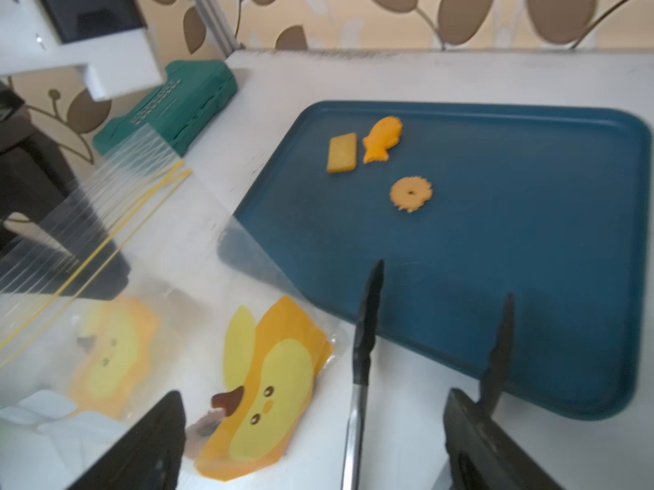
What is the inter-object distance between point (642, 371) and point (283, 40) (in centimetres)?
69.5

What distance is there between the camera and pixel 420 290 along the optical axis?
274mm

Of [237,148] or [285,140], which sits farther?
[237,148]

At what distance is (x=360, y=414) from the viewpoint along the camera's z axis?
0.24 m

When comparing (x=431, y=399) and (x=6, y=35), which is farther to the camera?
(x=431, y=399)

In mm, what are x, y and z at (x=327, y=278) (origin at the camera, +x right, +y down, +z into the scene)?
(0, 31, 307)

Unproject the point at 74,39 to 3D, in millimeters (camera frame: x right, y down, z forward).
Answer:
(-103, -78, 116)

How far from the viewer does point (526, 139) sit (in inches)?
12.60

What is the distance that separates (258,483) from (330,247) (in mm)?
199

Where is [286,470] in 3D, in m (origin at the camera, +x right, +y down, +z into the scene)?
(-0.032, 0.161, 0.240)

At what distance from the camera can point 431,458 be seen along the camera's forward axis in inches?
8.62

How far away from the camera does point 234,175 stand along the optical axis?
44.4 cm

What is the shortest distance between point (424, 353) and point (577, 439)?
9.7cm

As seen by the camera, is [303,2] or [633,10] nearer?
[633,10]

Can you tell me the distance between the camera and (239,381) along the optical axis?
0.20m

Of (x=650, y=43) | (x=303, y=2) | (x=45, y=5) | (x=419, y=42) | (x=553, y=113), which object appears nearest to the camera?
(x=45, y=5)

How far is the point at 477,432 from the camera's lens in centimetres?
8.2

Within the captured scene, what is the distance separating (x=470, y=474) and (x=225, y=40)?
0.84 meters

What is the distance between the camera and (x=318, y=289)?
0.999 feet

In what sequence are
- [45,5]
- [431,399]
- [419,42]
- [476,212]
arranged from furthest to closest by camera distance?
[419,42]
[476,212]
[431,399]
[45,5]

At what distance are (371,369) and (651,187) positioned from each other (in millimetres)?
266

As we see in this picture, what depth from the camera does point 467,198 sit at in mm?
305

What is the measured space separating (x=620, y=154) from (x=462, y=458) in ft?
1.05
